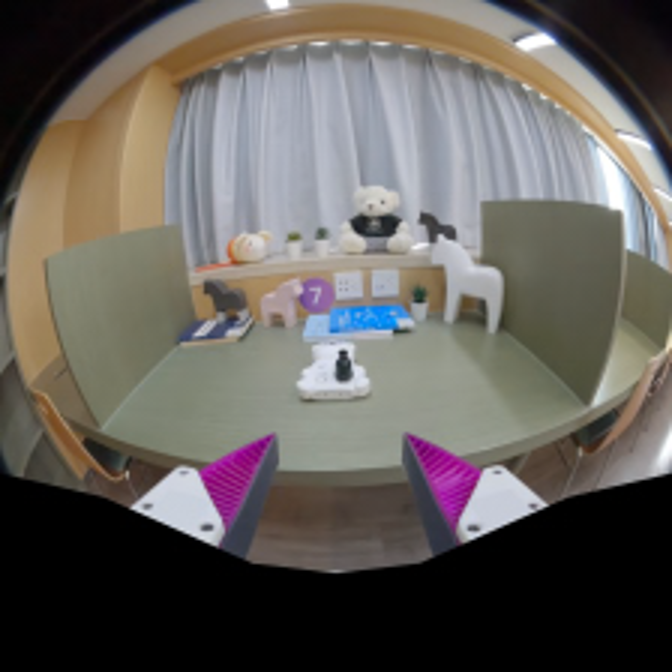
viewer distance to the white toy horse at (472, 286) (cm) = 66.9
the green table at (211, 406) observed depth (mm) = 465
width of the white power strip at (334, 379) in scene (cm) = 11.9
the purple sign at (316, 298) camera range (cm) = 84.5
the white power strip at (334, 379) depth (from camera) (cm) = 47.6
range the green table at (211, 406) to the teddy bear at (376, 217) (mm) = 744
